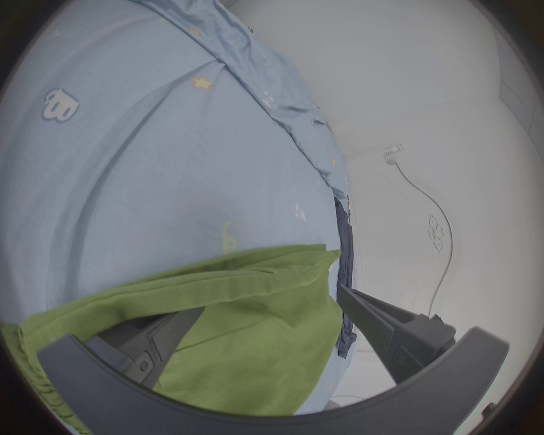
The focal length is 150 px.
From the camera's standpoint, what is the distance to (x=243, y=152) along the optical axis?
21.1 centimetres

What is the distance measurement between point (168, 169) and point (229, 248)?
10.4 cm

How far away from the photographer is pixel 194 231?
0.13 m

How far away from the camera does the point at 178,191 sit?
0.12 meters

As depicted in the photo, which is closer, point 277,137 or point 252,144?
point 252,144

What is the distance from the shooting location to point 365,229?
885mm

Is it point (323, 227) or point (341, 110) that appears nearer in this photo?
point (323, 227)

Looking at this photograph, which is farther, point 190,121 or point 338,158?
point 338,158

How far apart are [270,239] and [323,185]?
1.369ft

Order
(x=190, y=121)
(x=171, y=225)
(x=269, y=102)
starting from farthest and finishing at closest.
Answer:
(x=269, y=102)
(x=190, y=121)
(x=171, y=225)

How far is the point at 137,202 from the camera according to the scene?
9.3cm

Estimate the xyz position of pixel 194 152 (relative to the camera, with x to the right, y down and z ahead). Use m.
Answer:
(-0.087, -0.073, 0.144)

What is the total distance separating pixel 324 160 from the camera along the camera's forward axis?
0.51 m

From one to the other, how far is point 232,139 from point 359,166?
1.19 meters

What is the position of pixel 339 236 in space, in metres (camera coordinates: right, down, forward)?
(0.284, 0.081, 0.586)

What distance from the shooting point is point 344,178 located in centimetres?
68.4

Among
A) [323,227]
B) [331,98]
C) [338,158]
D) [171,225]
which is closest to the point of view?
[171,225]

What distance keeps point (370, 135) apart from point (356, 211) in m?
0.81

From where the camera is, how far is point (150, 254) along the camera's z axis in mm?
96

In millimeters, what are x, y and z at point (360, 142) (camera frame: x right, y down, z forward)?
(832, -711, 1161)

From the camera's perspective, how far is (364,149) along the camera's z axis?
109.8 centimetres

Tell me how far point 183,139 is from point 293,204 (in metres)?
0.23

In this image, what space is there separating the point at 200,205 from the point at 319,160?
1.530ft
